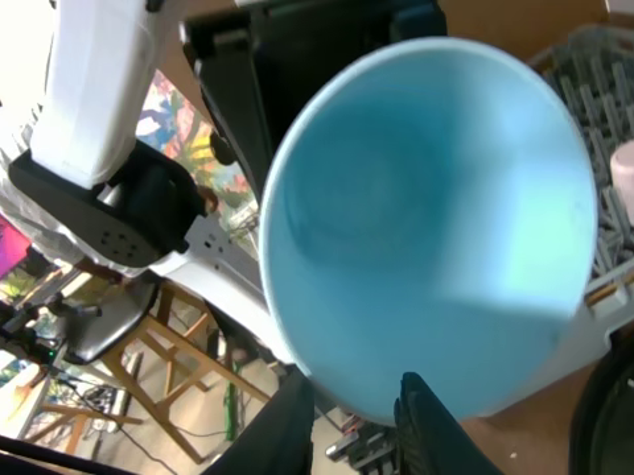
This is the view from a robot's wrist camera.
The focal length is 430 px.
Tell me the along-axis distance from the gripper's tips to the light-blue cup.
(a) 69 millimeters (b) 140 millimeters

a

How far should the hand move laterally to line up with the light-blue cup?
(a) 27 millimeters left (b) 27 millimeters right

b

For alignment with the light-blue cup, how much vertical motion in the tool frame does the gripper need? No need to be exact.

10 millimeters up

